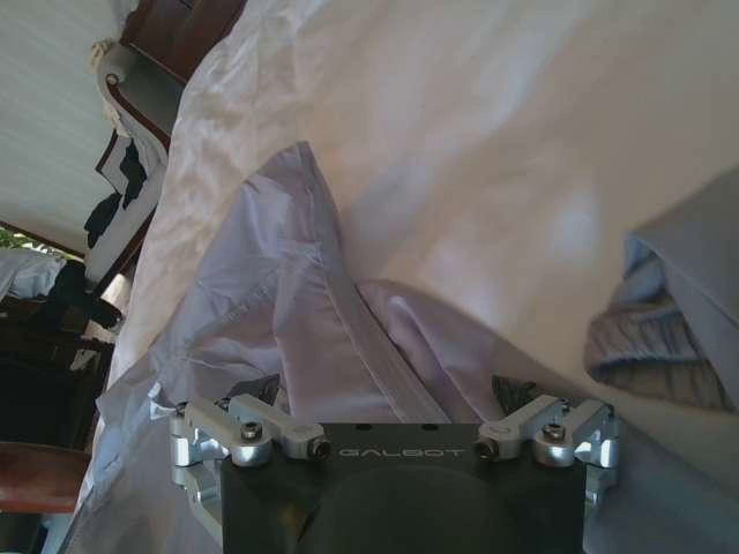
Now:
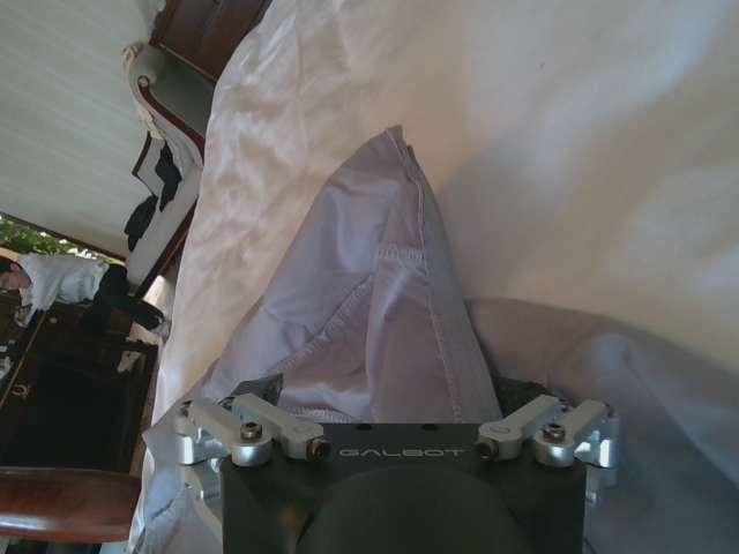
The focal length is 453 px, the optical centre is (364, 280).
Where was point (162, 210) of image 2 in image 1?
[125, 208]
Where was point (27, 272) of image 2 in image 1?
out of view
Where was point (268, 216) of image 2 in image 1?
[218, 214]
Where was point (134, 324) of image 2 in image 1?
[90, 323]
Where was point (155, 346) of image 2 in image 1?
[111, 344]
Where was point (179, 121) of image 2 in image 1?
[147, 121]
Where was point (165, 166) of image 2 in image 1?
[130, 164]
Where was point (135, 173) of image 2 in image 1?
[99, 170]
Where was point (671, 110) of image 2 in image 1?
[487, 147]
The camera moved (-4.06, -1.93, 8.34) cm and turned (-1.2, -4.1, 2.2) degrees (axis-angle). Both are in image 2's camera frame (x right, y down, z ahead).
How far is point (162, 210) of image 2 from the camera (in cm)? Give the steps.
In image 1: (125, 208)
Lens distortion: small
Without the rotation = (125, 208) rotated by (1.2, 4.1, -2.2) degrees = (162, 209)
Disparity in y = 209 - 210 = -1 px, too small to triangulate
Estimated depth ~ 318.9 cm
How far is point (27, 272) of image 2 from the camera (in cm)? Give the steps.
In image 1: out of view, so can't triangulate
Estimated depth ~ 303.0 cm
